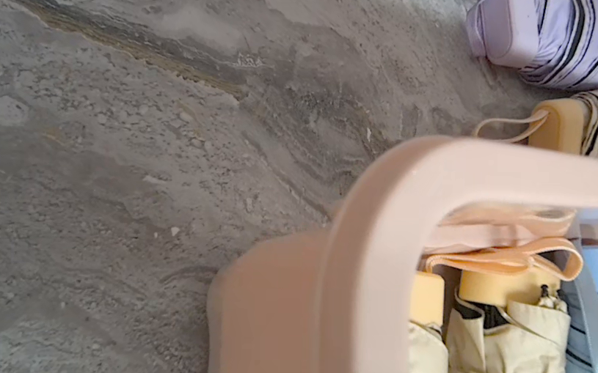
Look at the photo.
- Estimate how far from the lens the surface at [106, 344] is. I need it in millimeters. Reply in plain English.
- The camera is separated from the surface at [106, 344] by 194 mm.
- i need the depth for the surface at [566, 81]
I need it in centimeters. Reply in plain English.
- The surface at [566, 81] is at a depth of 31 cm.
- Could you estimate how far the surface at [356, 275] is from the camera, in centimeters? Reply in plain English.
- The surface at [356, 275] is at a depth of 8 cm.
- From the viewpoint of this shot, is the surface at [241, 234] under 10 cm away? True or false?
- False
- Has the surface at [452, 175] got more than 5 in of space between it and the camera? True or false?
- False
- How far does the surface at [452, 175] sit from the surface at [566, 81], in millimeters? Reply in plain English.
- A string stretched from the surface at [566, 81] to the surface at [452, 175] would measure 277 mm.
